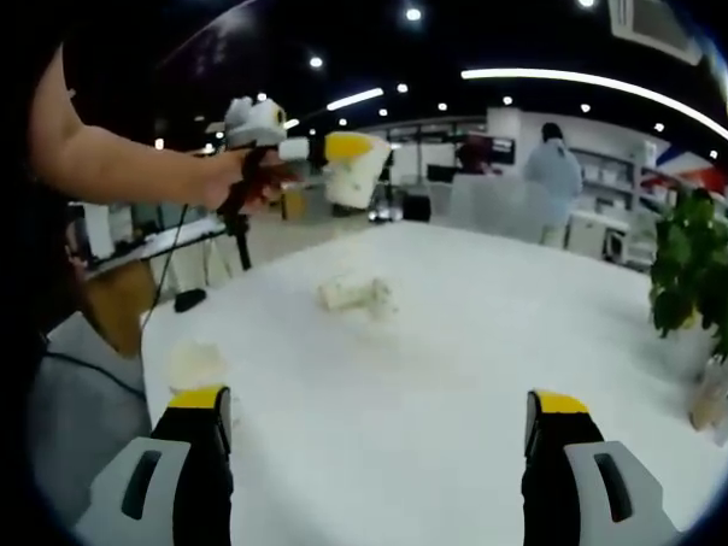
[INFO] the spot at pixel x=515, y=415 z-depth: 22.5 centimetres
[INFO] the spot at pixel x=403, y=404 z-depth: 26.9 centimetres
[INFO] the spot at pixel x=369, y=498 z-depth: 16.1 centimetres
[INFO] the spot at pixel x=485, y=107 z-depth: 400.0 centimetres
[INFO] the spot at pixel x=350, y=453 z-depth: 21.0 centimetres
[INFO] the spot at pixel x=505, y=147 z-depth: 239.7 centimetres
